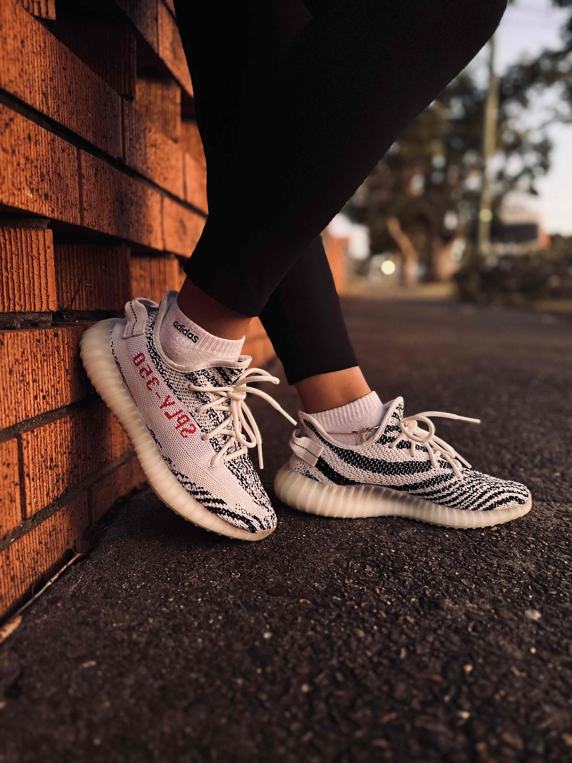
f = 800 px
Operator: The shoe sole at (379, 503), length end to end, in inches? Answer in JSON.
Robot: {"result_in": 10.8}
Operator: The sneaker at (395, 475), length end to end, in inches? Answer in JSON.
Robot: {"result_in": 10.6}
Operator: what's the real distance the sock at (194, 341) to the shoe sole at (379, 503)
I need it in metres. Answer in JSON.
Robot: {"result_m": 0.272}
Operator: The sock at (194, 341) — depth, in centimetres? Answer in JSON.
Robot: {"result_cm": 79.4}
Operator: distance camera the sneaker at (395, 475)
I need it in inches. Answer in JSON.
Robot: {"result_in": 34.1}
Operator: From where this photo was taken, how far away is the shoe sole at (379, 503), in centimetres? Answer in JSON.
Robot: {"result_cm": 87.4}
